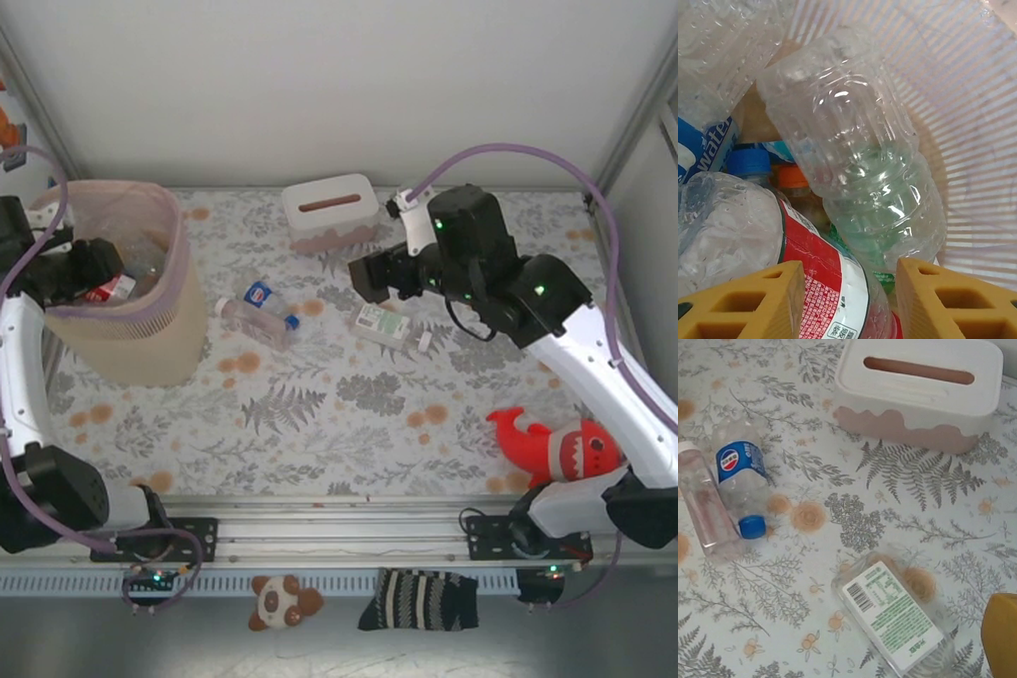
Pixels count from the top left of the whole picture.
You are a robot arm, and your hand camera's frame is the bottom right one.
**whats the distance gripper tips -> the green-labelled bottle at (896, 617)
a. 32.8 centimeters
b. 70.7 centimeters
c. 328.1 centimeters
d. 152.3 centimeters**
a. 32.8 centimeters

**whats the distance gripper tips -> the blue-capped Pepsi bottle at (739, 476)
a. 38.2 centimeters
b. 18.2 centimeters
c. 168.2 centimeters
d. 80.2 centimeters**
a. 38.2 centimeters

